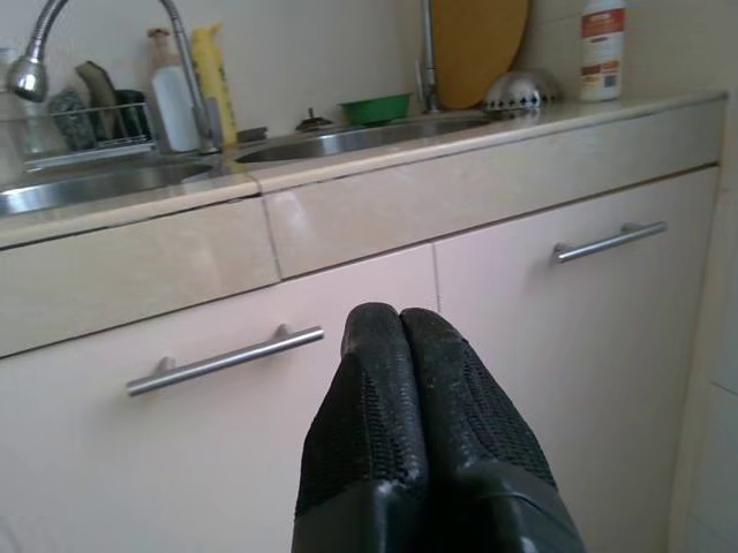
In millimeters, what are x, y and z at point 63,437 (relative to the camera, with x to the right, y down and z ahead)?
(-234, 123, 353)

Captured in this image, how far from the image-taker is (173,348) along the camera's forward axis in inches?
14.31

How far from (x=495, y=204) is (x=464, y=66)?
51.6cm

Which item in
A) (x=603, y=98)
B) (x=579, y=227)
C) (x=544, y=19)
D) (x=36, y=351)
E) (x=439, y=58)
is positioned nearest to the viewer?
(x=36, y=351)

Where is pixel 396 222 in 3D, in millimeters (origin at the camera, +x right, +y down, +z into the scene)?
(20, -45, 406)

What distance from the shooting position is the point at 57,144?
721mm

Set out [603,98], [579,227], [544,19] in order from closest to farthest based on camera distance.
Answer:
1. [579,227]
2. [603,98]
3. [544,19]

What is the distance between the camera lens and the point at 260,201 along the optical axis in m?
0.353

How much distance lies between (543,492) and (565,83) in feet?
2.581

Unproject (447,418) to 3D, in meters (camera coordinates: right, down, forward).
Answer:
(0.010, 0.019, 0.062)

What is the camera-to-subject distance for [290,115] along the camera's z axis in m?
0.887

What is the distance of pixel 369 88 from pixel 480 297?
619mm

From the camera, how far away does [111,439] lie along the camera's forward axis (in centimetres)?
36.7

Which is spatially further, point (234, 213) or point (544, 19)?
point (544, 19)

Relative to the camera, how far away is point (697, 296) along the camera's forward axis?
0.609 meters

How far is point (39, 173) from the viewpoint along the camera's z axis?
71.7 centimetres

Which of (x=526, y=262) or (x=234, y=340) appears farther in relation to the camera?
(x=526, y=262)

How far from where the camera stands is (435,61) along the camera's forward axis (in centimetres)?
90.9

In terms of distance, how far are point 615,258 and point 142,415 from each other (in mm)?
497

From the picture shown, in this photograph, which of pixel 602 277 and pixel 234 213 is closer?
pixel 234 213

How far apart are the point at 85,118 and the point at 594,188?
0.719 meters

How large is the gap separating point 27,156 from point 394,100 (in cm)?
59.4

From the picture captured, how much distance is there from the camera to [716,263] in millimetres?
586
